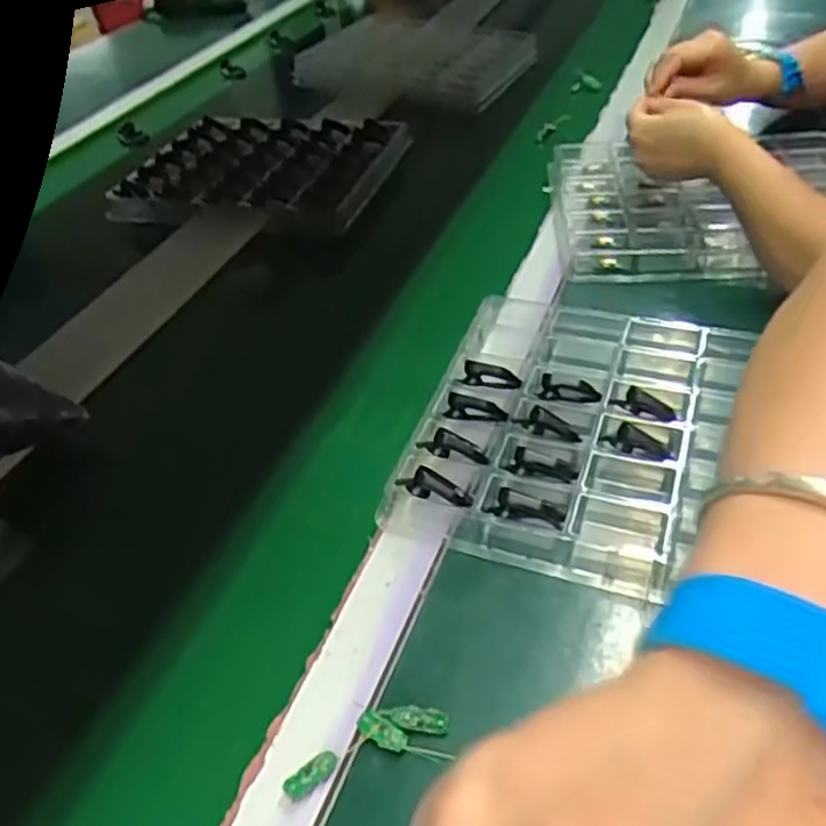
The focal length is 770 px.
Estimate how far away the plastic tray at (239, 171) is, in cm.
85.8
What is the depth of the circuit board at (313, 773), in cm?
37.2
